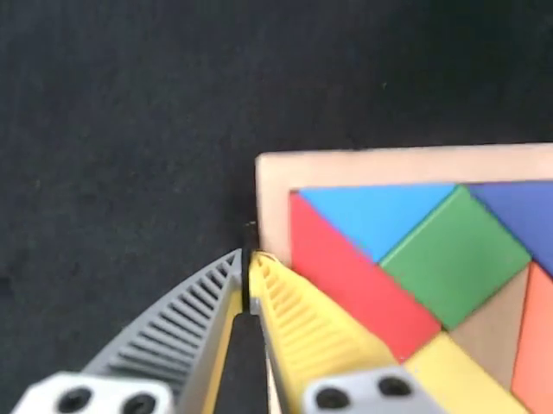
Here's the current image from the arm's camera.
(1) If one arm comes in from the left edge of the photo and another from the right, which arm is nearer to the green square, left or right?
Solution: right
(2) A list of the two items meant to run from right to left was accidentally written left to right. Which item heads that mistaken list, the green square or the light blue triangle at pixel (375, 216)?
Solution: the light blue triangle
